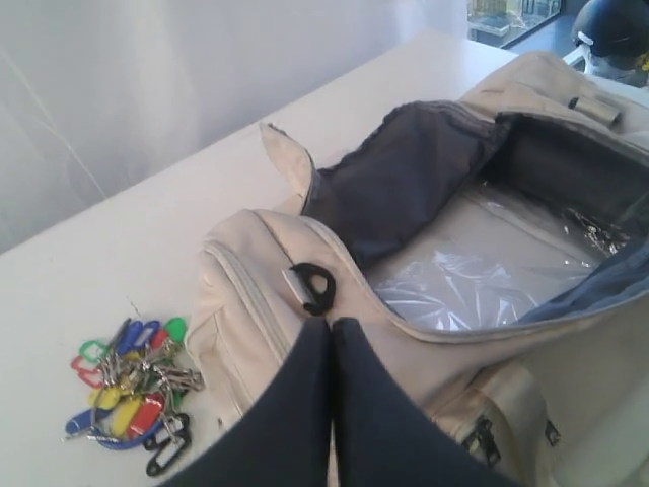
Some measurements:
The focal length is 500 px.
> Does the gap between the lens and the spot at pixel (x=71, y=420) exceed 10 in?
Yes.
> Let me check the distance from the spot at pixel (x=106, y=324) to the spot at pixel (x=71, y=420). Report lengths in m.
About 0.126 m.
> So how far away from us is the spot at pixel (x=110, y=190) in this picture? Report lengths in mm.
About 860 mm.
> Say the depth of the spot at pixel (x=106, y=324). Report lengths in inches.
About 23.9 in.
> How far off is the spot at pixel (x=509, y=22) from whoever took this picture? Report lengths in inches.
About 115.2 in.
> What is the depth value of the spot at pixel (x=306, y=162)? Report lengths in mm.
About 497 mm.
